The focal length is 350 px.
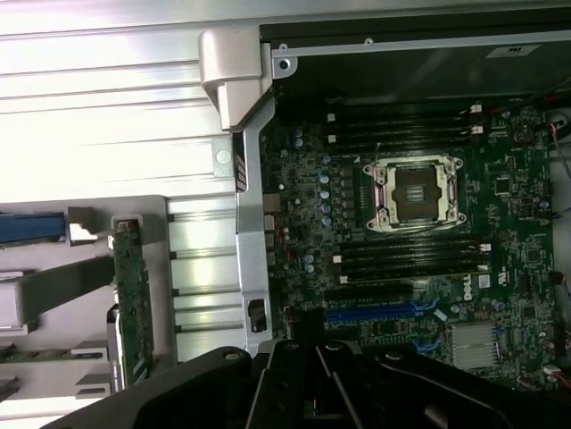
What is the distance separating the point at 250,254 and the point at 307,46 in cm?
12.3

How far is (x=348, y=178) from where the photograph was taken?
13.72 inches

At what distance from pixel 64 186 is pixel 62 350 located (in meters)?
0.17

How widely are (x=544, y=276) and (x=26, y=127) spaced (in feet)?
1.84

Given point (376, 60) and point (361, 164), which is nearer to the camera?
point (376, 60)

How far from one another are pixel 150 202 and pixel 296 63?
0.750 ft

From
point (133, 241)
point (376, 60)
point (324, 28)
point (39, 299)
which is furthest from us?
point (133, 241)

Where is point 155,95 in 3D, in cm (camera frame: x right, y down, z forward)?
(-13.4, -12.8, 36.3)

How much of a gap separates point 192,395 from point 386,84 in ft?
0.94

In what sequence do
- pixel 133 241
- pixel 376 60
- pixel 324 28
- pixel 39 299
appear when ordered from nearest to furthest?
pixel 324 28
pixel 376 60
pixel 39 299
pixel 133 241

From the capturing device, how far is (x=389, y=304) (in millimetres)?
355

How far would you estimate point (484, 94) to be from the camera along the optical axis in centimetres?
34.1

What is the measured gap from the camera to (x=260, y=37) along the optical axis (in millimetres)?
199

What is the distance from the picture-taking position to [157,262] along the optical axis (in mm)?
366

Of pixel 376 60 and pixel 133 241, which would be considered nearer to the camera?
pixel 376 60

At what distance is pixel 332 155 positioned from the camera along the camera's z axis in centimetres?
34.9

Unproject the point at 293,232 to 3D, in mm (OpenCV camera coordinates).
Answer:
(9, 14, 350)

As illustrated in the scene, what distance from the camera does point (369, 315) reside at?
352mm

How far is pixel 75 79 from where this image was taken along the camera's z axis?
1.190 feet

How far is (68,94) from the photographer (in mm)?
364

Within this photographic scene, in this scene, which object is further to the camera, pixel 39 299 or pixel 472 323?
pixel 472 323

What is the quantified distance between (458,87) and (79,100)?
375 millimetres

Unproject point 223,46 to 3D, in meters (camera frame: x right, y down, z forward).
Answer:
(-0.035, -0.099, 0.199)
